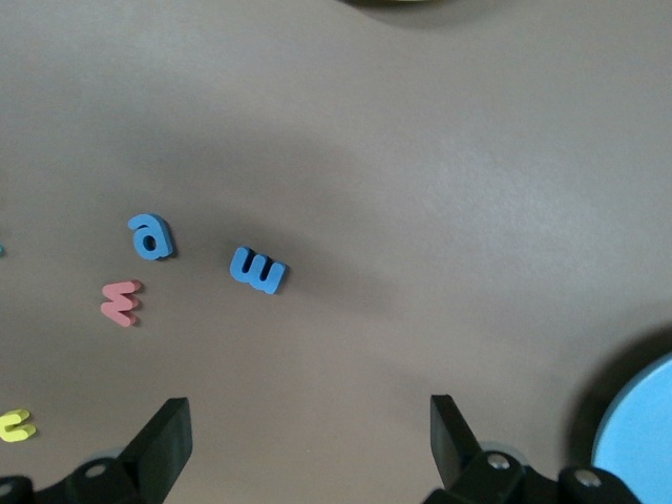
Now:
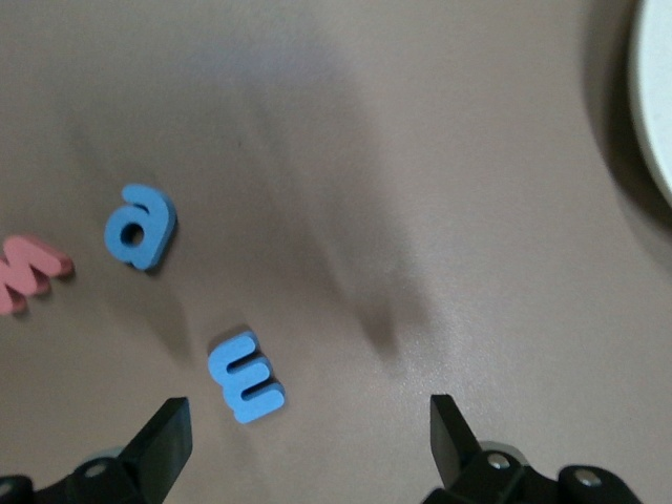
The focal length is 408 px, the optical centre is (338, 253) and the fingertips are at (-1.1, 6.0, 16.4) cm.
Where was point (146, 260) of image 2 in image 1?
[165, 251]
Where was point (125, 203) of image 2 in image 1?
[133, 229]
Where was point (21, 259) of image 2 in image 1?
[115, 294]
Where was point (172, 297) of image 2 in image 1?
[193, 261]
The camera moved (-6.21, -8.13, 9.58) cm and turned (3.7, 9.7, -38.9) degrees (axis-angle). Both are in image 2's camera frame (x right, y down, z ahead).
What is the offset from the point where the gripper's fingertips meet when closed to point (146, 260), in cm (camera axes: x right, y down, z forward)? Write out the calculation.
Match in image 1: (165, 251)
Lens distortion: small
With the camera's turn undone = (165, 251) rotated by (-3.7, -9.7, 38.9) degrees = (119, 136)
Shift in y = 136 − 260 = -124 px
Pixels from centre = 136 − 253 = -117 px
Depth = (focal length × move down − pixels from centre × move ahead) ÷ shift = (408 × (-8.13) − (-117) × 9.58) ÷ (-124) = (-3317.04 − (-1120.86)) ÷ (-124) = -2196.18 ÷ (-124) = 17.7 cm
Right of the camera = (x − centre x) × depth ÷ focal length = (146 − 338) × 17.7 ÷ 408 = -8.3 cm
Down from the camera = (y − centre y) × depth ÷ focal length = (260 − 253) × 17.7 ÷ 408 = 0.3 cm
From the fingertips = (right, down, depth) − fingertips = (-8.3, 0.3, 17.7) − (-1.1, 6.0, 16.4) = (-7.2, -5.7, 1.3) cm
Is that point where the fingertips would close? no
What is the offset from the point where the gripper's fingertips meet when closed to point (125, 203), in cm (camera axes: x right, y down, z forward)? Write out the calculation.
Match in image 1: (133, 229)
Lens distortion: small
With the camera's turn undone = (133, 229) rotated by (-3.7, -9.7, 38.9) degrees = (106, 95)
Shift in y = 95 − 203 = -108 px
Pixels from centre = 95 − 253 = -158 px
Depth = (focal length × move down − pixels from centre × move ahead) ÷ shift = (408 × (-8.13) − (-158) × 9.58) ÷ (-108) = (-3317.04 − (-1513.64)) ÷ (-108) = -1803.4 ÷ (-108) = 16.7 cm
Right of the camera = (x − centre x) × depth ÷ focal length = (125 − 338) × 16.7 ÷ 408 = -8.7 cm
Down from the camera = (y − centre y) × depth ÷ focal length = (203 − 253) × 16.7 ÷ 408 = -2.0 cm
From the fingertips = (right, down, depth) − fingertips = (-8.7, -2.0, 16.7) − (-1.1, 6.0, 16.4) = (-7.6, -8.0, 0.3) cm
Is that point where the fingertips would close? no
